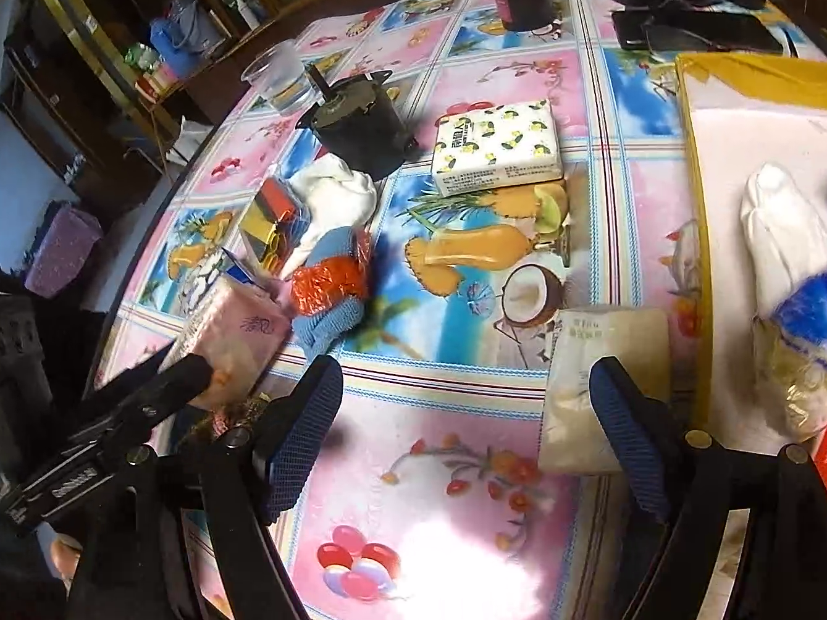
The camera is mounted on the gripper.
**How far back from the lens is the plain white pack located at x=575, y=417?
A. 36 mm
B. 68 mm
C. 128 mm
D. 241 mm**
C.

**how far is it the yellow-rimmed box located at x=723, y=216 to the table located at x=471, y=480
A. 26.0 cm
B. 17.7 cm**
B.

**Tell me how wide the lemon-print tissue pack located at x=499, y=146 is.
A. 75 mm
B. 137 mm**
A.

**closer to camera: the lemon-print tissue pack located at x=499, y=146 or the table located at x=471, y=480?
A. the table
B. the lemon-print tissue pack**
A.

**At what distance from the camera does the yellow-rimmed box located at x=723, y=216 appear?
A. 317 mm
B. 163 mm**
B.

